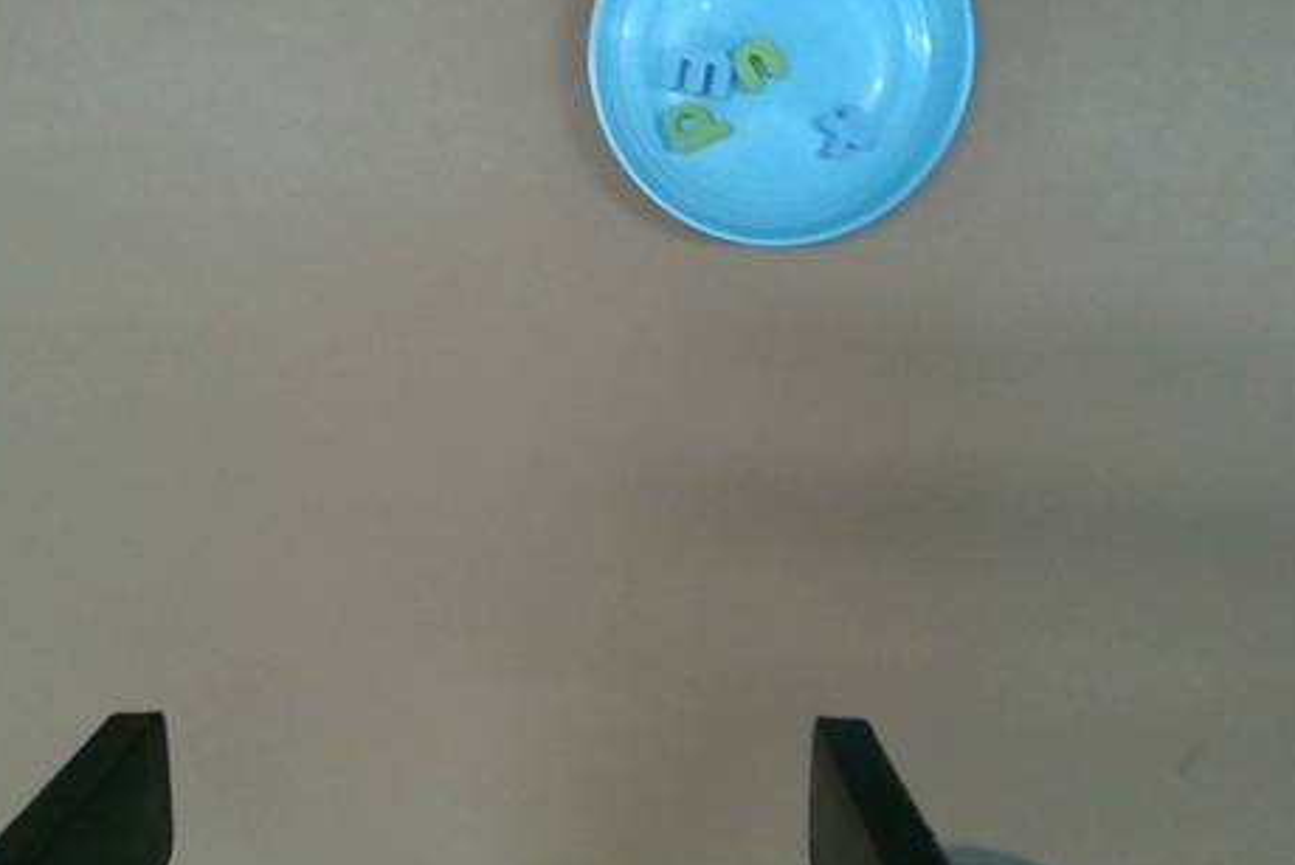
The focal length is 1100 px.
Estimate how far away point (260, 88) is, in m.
0.611
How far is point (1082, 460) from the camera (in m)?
0.621
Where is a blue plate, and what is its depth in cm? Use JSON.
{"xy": [784, 15], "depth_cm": 58.6}
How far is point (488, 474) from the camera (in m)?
0.640
